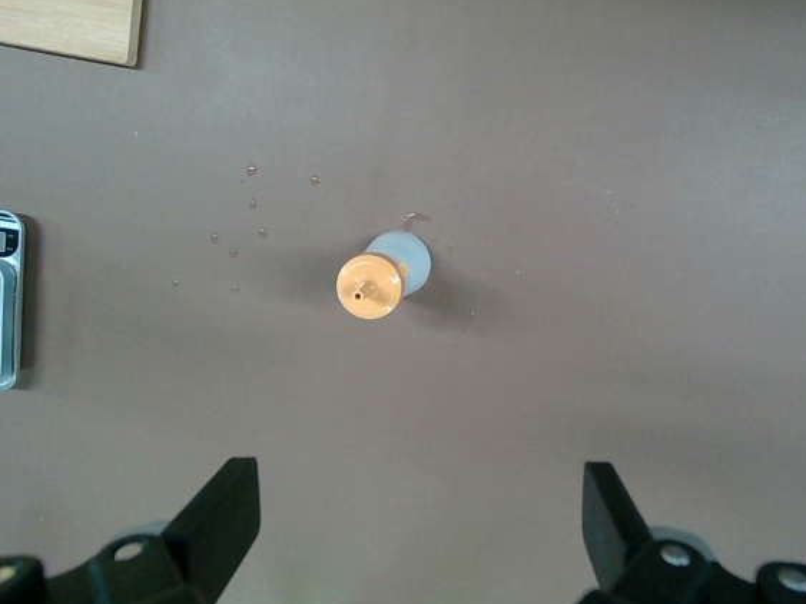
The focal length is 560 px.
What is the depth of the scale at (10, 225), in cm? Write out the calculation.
Physical size ≈ 19.2 cm
Opposite edges: (12, 215), (12, 385)
Size in the image = 385 − 215 = 170 px
Depth = focal length × physical size / size in the image = 560 × 19.2 / 170 = 63.2 cm
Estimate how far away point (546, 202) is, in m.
0.59
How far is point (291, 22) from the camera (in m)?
0.57
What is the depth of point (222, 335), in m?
0.62
